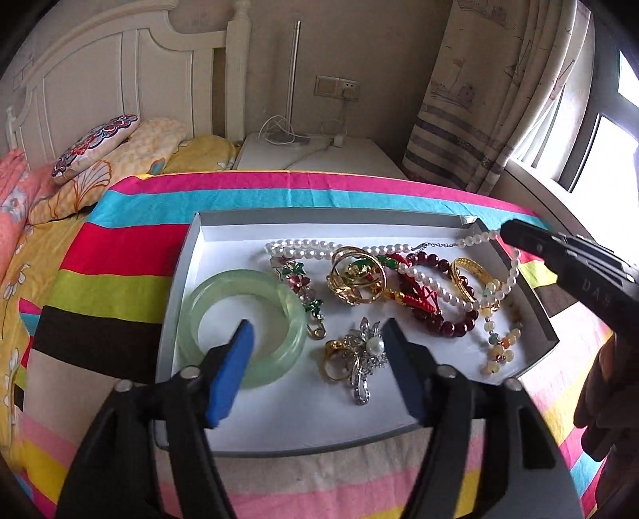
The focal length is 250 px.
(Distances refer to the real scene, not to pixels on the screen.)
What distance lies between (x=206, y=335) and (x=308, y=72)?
95.0 centimetres

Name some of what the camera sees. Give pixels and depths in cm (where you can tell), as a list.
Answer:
- green bangle (295, 323)
- pearl necklace (320, 246)
- silver brooch (366, 351): 13.9 cm
- gold ring (333, 359)
- shallow white tray (223, 229): 19.3 cm
- pale bead bracelet (499, 347)

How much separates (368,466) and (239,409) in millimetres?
79

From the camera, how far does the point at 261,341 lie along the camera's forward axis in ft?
0.478

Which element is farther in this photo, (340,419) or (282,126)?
(282,126)

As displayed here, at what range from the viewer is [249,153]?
2.274 ft

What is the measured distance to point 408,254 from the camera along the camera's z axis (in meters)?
0.213

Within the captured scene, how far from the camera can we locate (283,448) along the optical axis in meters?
0.103

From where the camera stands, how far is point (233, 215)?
190 millimetres

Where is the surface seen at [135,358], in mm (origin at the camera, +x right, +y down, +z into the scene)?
(-122, 64, 121)

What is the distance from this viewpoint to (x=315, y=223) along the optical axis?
210 millimetres

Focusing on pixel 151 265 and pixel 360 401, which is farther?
pixel 151 265

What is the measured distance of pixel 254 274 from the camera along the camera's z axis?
15.6 cm

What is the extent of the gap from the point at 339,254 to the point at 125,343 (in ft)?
0.557

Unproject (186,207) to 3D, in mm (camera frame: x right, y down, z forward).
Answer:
(-143, -61, 235)

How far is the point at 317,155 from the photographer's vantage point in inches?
28.20

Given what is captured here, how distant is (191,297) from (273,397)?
7.7 cm

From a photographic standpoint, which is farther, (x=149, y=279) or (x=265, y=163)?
(x=265, y=163)
